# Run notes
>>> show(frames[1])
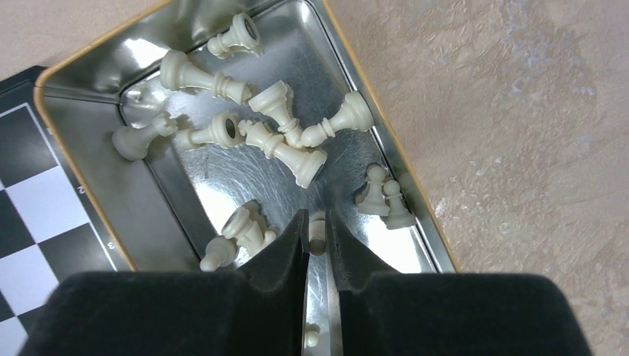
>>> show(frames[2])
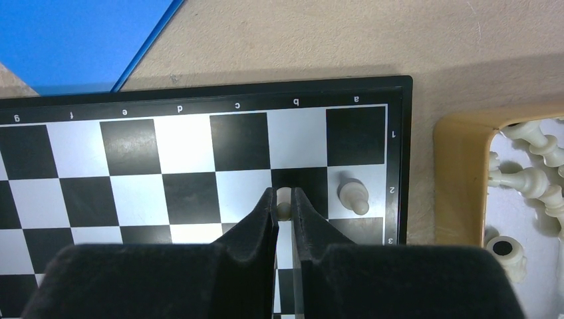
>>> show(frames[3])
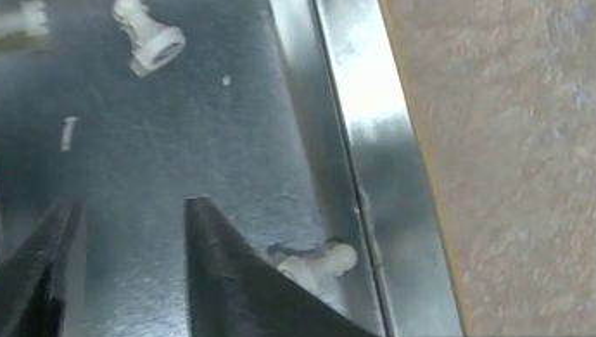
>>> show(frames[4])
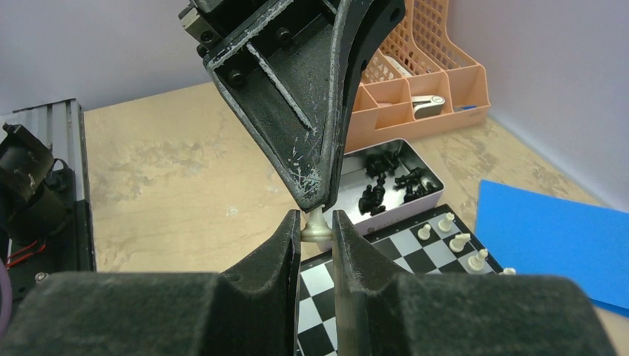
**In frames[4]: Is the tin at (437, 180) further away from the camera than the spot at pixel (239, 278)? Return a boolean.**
true

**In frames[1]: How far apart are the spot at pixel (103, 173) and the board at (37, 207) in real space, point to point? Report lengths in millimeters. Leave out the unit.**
60

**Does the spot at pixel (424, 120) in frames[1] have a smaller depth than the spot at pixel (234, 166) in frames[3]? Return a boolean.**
true

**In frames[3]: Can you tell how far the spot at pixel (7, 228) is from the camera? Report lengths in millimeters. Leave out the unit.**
216

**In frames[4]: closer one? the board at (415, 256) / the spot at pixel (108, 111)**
board at (415, 256)

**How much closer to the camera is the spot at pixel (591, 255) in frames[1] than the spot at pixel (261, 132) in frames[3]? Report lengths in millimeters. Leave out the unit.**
66

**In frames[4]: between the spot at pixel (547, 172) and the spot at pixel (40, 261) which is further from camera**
spot at pixel (547, 172)

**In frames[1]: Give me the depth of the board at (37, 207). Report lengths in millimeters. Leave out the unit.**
163

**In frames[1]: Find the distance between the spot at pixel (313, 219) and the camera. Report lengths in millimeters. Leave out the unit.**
169

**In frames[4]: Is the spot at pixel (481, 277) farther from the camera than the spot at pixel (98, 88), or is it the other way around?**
spot at pixel (98, 88)

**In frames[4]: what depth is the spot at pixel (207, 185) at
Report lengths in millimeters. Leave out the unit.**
496

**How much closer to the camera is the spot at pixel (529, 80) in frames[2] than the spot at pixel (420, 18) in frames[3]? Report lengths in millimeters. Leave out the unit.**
102

